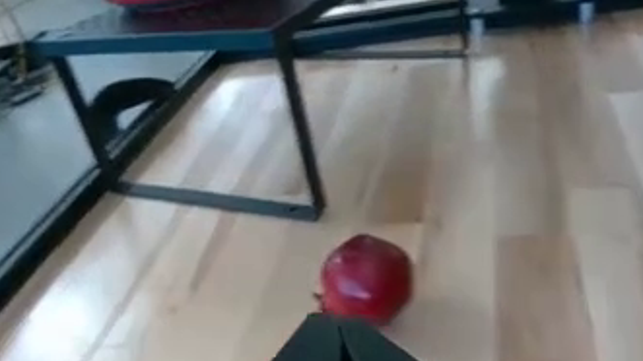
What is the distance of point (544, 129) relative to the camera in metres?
0.495

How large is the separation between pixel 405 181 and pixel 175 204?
0.182 meters

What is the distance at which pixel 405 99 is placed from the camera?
59.4cm

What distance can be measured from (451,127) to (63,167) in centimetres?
264.8

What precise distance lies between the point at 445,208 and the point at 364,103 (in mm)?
211

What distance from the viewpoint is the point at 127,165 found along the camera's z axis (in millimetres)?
583

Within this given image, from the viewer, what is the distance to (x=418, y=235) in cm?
40.1

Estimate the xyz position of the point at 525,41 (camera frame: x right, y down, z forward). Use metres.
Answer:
(0.204, -0.138, 0.665)

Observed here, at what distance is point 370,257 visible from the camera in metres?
0.319

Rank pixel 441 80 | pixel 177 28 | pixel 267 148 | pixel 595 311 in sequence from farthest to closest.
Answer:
pixel 441 80
pixel 267 148
pixel 177 28
pixel 595 311

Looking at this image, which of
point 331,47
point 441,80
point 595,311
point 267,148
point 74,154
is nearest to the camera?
point 595,311

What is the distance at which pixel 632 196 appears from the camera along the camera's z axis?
1.294 feet

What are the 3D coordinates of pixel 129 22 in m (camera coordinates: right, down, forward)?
(-0.139, -0.113, 0.457)

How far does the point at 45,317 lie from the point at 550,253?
0.316 metres

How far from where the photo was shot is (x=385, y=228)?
1.368ft

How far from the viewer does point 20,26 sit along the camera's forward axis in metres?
4.528

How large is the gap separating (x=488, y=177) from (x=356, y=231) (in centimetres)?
10.3

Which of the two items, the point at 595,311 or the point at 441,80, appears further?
the point at 441,80

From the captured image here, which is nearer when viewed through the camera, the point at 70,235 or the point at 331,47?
the point at 70,235

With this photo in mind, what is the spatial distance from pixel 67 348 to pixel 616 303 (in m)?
0.306

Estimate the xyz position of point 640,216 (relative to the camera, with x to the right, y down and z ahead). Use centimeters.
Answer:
(18.5, 2.2, 37.7)

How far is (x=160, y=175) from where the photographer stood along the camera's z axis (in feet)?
1.820

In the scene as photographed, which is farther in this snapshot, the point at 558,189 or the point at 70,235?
the point at 70,235
